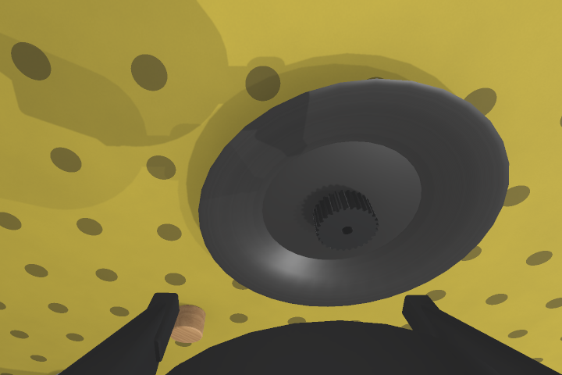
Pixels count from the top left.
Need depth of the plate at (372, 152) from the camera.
167 millimetres

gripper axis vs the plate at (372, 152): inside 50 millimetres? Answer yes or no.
no

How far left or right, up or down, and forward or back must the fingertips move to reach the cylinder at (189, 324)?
left: 71 millimetres, down: 113 millimetres, forward: 113 millimetres

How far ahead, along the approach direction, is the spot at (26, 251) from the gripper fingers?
107 millimetres

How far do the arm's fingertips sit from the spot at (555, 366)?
430 millimetres

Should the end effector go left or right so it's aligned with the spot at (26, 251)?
left

